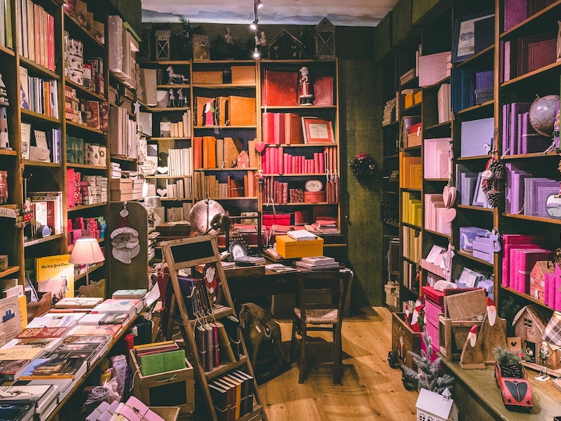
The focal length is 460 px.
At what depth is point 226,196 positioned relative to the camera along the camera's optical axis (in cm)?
547

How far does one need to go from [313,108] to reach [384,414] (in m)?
3.57

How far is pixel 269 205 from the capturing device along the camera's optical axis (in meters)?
5.64

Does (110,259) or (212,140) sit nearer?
(110,259)

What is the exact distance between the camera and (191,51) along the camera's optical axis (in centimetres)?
541

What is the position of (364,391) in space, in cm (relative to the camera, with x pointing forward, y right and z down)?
(345, 62, 134)

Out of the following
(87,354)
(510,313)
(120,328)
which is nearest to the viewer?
(87,354)

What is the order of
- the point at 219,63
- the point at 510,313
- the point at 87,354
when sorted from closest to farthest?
1. the point at 87,354
2. the point at 510,313
3. the point at 219,63

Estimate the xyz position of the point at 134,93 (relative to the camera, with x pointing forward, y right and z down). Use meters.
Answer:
(4.90, -1.56, -1.25)

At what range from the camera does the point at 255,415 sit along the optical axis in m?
2.84

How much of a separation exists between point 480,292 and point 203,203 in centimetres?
246

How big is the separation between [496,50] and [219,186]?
328cm

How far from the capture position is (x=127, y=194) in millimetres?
4232

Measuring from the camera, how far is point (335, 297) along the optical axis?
18.0ft

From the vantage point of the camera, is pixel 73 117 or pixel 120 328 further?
pixel 73 117

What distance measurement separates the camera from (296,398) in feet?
11.0

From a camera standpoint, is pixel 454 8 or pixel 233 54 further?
pixel 233 54

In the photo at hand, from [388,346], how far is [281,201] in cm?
205

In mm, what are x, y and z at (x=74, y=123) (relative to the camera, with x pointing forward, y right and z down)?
(3343, -1507, -639)

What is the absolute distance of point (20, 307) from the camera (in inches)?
94.6

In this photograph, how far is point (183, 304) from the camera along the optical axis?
8.75 feet

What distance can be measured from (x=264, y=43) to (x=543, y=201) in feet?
12.3

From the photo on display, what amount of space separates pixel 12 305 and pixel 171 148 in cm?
357
